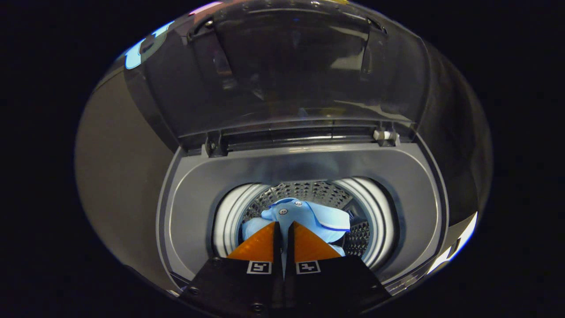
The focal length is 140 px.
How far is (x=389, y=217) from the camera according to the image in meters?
0.16

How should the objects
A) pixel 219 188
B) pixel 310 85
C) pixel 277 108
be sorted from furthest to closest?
pixel 219 188
pixel 277 108
pixel 310 85

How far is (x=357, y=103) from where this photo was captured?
13.5 centimetres

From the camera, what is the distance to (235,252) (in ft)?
0.26

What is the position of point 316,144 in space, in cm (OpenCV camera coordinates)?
(3.4, -2.6, 15.7)

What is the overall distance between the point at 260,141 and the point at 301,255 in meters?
0.14

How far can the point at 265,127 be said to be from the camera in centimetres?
16.6

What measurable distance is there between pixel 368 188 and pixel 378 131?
0.10 m

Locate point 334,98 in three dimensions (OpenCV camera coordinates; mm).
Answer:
(53, -81, 133)

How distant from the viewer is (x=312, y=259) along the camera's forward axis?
0.07 meters

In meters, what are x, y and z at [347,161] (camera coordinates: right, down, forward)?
(0.074, -0.004, 0.161)

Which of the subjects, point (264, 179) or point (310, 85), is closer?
point (310, 85)

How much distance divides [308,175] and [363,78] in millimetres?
148

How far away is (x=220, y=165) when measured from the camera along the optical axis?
0.529ft

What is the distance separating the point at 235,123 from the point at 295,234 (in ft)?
0.49

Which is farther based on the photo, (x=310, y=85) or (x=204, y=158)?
(x=204, y=158)

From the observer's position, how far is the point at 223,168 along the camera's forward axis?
16.5cm

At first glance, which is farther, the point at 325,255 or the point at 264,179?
the point at 264,179

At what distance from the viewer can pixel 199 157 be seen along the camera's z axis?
16.2cm

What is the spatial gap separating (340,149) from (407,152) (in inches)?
3.95

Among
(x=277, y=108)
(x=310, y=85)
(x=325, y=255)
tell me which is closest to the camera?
(x=325, y=255)

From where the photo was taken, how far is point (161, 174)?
0.561ft

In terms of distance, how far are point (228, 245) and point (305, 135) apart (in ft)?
0.67
